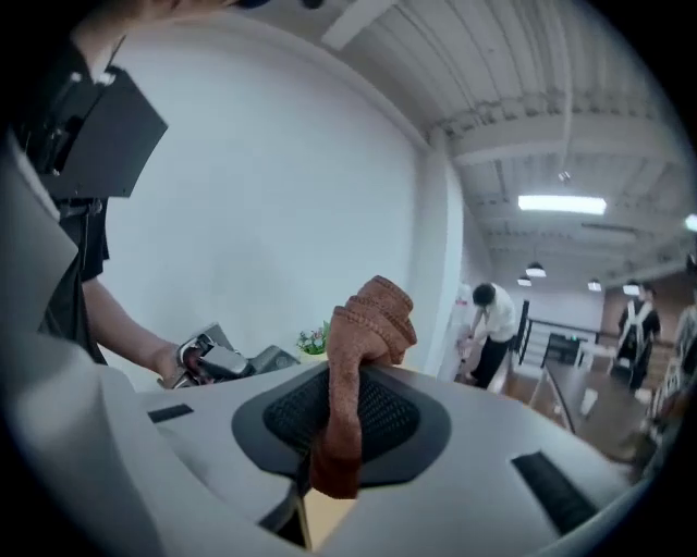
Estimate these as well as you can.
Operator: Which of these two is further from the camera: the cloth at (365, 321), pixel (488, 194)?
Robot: Pixel (488, 194) sits farther back.
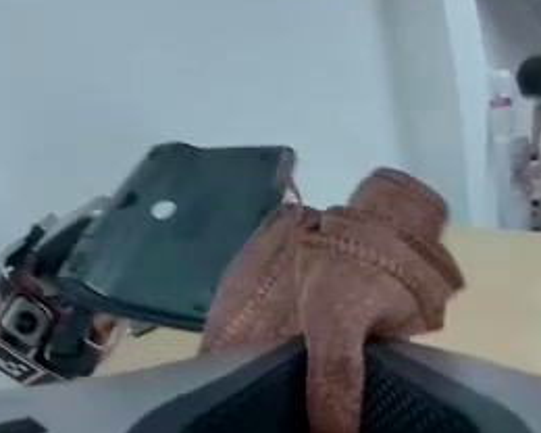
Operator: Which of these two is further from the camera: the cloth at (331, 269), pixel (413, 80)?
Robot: Pixel (413, 80) sits farther back.
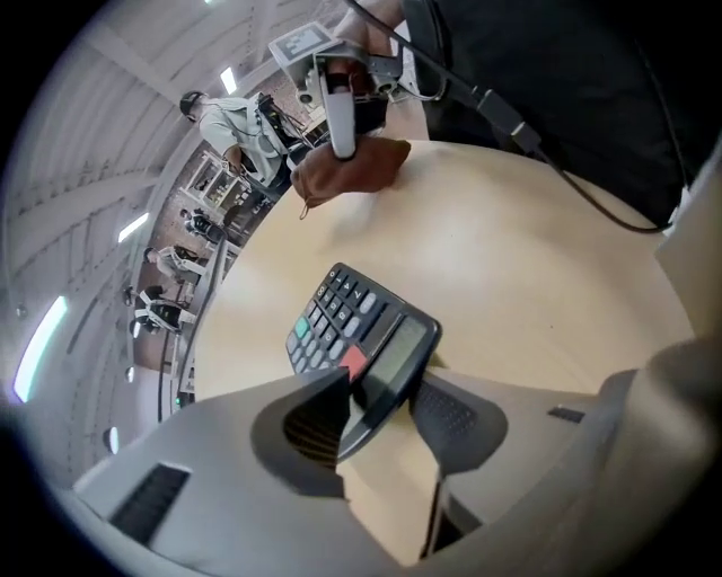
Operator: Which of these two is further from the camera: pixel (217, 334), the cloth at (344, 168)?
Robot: Pixel (217, 334) sits farther back.
